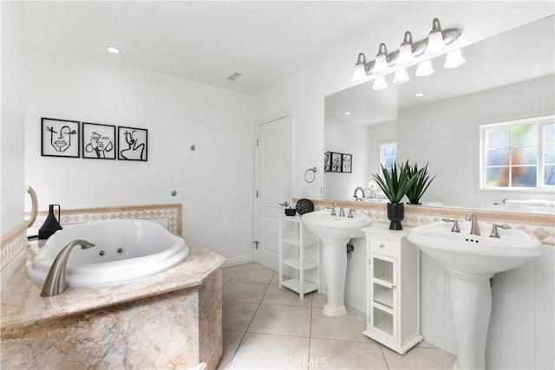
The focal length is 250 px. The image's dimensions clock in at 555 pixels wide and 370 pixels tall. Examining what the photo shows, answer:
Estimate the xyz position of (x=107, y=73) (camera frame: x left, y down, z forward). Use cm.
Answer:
(177, -116, 256)

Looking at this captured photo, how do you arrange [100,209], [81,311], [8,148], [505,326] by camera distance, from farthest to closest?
[100,209], [505,326], [8,148], [81,311]

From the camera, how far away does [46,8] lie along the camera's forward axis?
69.4 inches

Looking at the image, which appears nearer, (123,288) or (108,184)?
(123,288)

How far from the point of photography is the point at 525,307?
53.5 inches

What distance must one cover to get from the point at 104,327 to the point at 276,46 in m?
2.37

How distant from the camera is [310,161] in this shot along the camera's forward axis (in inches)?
106

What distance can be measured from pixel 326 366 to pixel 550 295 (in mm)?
1266

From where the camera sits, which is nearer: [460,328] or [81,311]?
[81,311]

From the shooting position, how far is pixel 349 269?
229cm

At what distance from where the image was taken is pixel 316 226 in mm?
2051

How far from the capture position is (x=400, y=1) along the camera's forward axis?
169 cm

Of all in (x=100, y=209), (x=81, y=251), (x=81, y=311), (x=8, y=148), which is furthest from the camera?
(x=100, y=209)

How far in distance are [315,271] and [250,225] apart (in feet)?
4.14

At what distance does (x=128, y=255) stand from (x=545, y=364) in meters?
3.01

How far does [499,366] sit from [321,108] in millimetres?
2321

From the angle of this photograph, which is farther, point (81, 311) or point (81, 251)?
point (81, 251)

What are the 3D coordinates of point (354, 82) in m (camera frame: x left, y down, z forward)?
(-0.69, -0.93, 2.23)

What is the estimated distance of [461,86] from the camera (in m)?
1.61

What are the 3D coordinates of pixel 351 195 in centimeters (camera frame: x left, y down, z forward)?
(-68, 10, 227)

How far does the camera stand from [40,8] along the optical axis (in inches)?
69.2

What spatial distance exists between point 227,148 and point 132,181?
3.99 feet

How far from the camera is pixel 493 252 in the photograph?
112 cm
